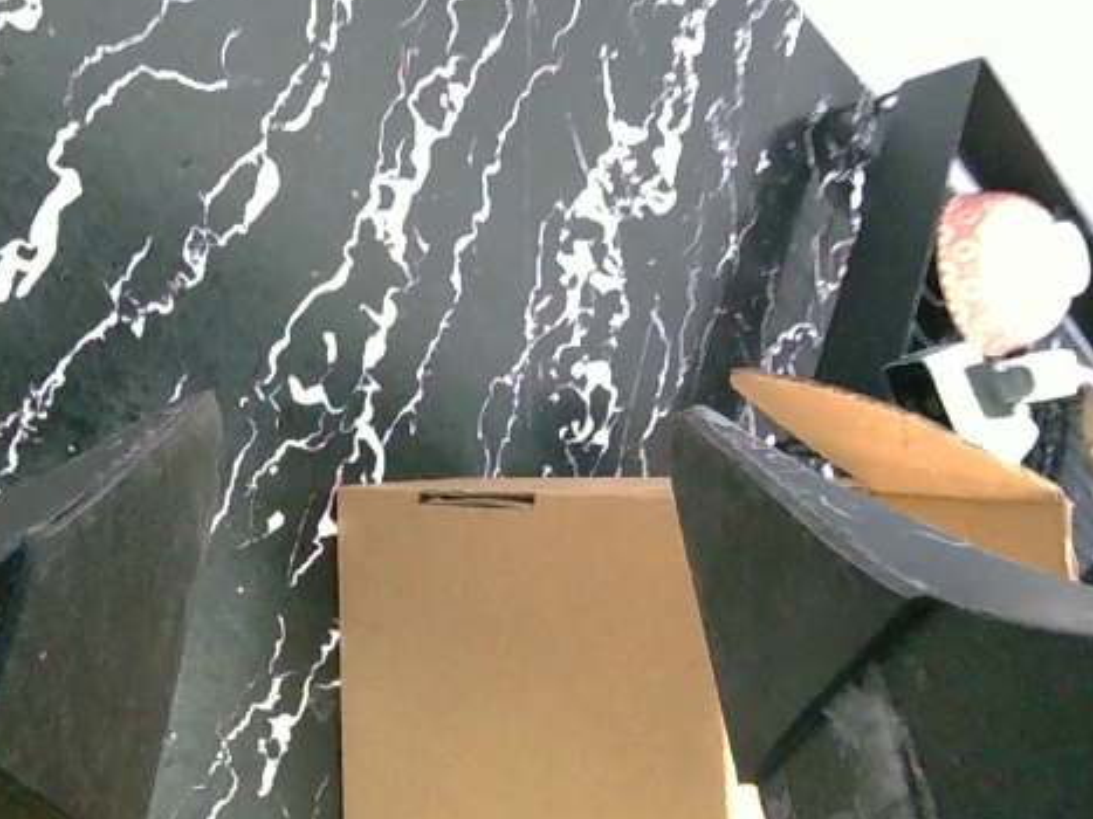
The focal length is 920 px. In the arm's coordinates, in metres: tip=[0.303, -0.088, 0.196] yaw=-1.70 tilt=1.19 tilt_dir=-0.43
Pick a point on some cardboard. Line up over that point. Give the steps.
Cardboard: at (534, 719)
Spot straight below the gripper: (110, 463)
Error right in the image ~ 0.090 m
Error up in the image ~ -0.070 m
Image right, in the arm's axes = (cos(yaw), sin(yaw)) = (cos(-1.70), sin(-1.70)) = (-0.129, -0.992)
Image up, in the arm's axes = (-sin(yaw), cos(yaw)) = (0.992, -0.129)
Move = error right * image right + error up * image up = 0.090 * (-0.129, -0.992) + (-0.070) * (0.992, -0.129) = (-0.081, -0.080) m
Target = tip + move = (0.303, -0.088) + (-0.081, -0.080) = (0.222, -0.168) m
Distance to move = sqrt((-0.081)**2 + (-0.080)**2) = 0.114 m
Lined up to begin with (within 0.02 m)? 0.114 >= 0.02, so no
